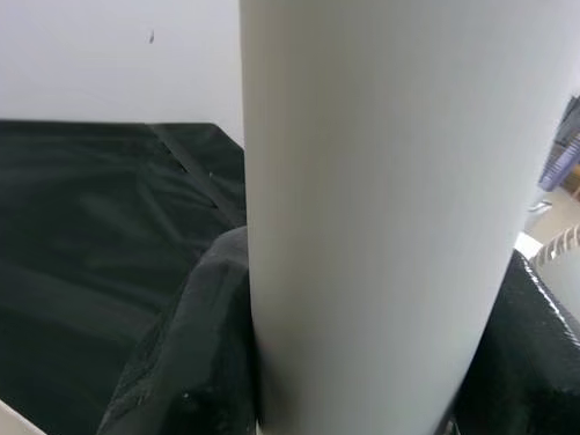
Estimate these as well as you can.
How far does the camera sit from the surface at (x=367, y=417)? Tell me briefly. It's roughly 0.061 metres from the lens.
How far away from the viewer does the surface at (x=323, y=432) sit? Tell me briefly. Close to 0.064 metres.
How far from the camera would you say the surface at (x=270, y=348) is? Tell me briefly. Estimated at 0.063 metres.
